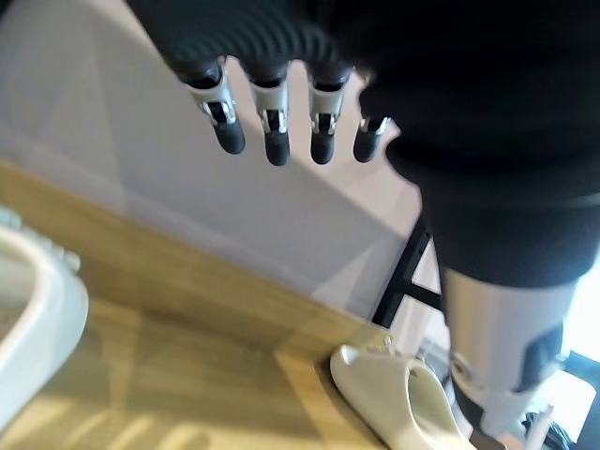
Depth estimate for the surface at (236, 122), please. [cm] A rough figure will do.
16 centimetres
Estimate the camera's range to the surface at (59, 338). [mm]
154 millimetres
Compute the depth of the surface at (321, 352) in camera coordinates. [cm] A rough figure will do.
45 centimetres
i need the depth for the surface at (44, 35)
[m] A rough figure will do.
0.29 metres
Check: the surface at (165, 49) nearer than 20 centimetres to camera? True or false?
true
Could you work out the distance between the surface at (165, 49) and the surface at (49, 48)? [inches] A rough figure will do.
14 inches
